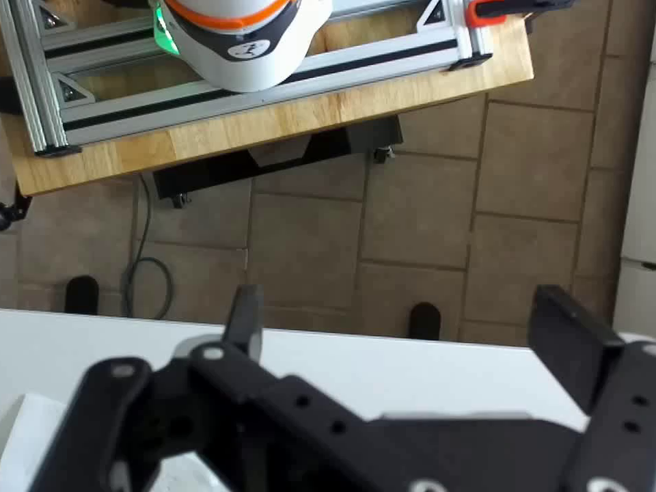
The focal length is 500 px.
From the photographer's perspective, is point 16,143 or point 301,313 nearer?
point 16,143

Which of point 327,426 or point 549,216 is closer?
point 327,426

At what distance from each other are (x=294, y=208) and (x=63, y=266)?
657 mm

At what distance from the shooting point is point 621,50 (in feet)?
4.609

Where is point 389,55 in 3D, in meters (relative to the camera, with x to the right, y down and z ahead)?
(0.065, -0.205, 0.546)

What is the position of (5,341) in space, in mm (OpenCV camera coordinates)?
(-417, 123, 625)

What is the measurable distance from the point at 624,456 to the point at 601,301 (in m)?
1.590

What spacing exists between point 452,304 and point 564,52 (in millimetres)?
748

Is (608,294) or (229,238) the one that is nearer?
(229,238)

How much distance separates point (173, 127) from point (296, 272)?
87.4cm

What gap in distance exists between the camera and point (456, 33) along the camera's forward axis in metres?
0.549

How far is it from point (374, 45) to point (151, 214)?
0.974m

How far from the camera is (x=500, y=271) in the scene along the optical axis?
4.760ft

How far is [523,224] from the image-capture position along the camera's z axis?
143.8 cm

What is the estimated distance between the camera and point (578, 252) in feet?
4.789

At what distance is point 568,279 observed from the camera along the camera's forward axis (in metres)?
1.468

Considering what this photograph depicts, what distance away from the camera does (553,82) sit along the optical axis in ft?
4.595

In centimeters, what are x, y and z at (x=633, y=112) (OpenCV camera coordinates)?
(83.3, -36.5, 142.3)

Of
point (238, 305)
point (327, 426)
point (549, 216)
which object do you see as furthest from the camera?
point (549, 216)

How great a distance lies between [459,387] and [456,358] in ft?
0.131

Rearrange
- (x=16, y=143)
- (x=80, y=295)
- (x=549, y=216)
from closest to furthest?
(x=16, y=143), (x=80, y=295), (x=549, y=216)

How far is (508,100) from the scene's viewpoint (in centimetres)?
139.7

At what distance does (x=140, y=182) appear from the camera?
1.336 m
